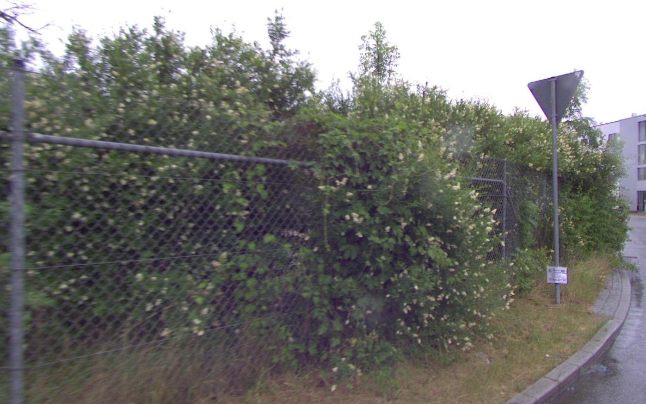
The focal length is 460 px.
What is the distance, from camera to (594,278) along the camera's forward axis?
7.19 metres

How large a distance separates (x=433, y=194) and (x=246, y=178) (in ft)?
5.56

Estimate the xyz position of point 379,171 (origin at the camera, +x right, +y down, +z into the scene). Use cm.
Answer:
(50, -26, 403)

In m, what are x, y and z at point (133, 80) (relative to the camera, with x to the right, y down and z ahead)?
(-1.49, -0.92, 3.65)

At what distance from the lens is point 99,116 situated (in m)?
3.27

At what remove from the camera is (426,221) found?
4.24m

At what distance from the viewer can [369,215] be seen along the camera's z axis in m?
3.86

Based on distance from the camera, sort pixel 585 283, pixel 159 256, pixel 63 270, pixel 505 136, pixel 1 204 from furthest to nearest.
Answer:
1. pixel 585 283
2. pixel 505 136
3. pixel 159 256
4. pixel 63 270
5. pixel 1 204

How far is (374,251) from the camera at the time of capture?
12.6ft

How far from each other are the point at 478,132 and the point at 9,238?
236 inches

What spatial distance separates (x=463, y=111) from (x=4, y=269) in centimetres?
566

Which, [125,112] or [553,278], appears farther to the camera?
[553,278]

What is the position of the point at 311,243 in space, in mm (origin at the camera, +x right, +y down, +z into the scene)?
(-95, 346, 3982)

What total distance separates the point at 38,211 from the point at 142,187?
2.53ft

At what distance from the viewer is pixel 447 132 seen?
613 cm

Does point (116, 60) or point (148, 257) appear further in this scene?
point (148, 257)

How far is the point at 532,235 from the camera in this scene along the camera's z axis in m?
7.88

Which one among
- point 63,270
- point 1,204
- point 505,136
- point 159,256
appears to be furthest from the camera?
point 505,136

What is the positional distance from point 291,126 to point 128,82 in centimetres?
137

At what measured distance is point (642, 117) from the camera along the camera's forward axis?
70.7m

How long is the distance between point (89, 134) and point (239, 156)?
3.29 ft

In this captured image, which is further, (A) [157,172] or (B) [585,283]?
(B) [585,283]

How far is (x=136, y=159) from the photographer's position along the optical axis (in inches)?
137
